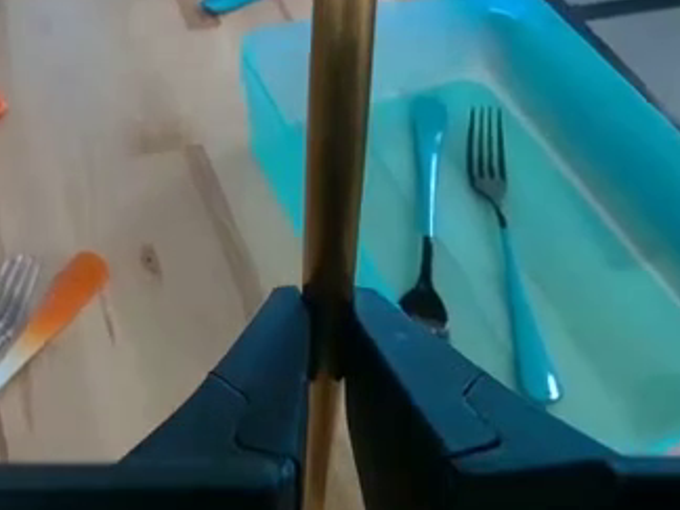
**I want to know how far the spot at pixel <664, 129> is from the camera. (in cm) Round it. Leave out the unit.**
36

**The spot at pixel <145, 425> is how far from the camera in cm? Round it. Leave out the unit.**
29

**Check whether the distance from the camera to the spot at pixel <437, 7> is below 20 cm. (Y/N)**
N.

**How far does the spot at pixel <466, 47> lie from the point of view of this shot in cm? Round it. Leave out the unit.**
42

**how far apart the spot at pixel <156, 154> and the spot at pixel <362, 351>
(in cm) Round it. Leave out the unit.**
31

